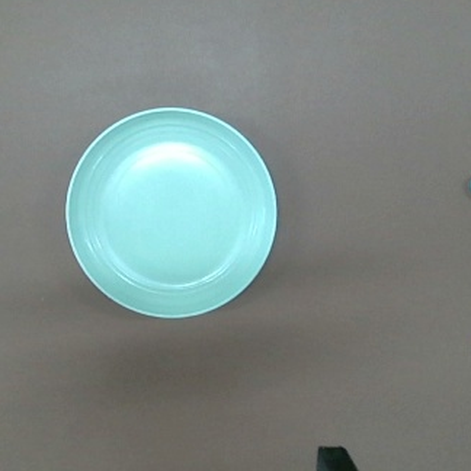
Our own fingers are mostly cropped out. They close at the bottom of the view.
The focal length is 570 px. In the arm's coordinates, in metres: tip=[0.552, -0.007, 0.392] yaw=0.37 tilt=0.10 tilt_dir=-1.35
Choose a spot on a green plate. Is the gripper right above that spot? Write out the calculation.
Green plate: pixel (172, 212)
Where the gripper would land: (182, 236)
Gap right in the image ≈ -0.009 m
Gap up in the image ≈ 0.023 m
Image right, in the arm's axes = (cos(yaw), sin(yaw)) = (cos(0.37), sin(0.37)) = (0.932, 0.362)
Image up, in the arm's axes = (-sin(yaw), cos(yaw)) = (-0.362, 0.932)
Move = gap right × image right + gap up × image up = -0.009 × (0.932, 0.362) + 0.023 × (-0.362, 0.932) = (-0.017, 0.018) m
Goal = tip + move = (0.552, -0.007) + (-0.017, 0.018) = (0.535, 0.011) m
Length of the move = √((-0.017)² + 0.018²) = 0.025 m
Lined up (within 0.02 m)? 0.025 ≥ 0.02, so no
